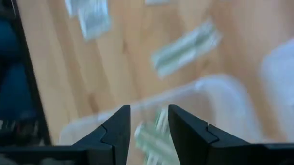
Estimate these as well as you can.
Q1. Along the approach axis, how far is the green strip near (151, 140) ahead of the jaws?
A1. about 8.6 cm

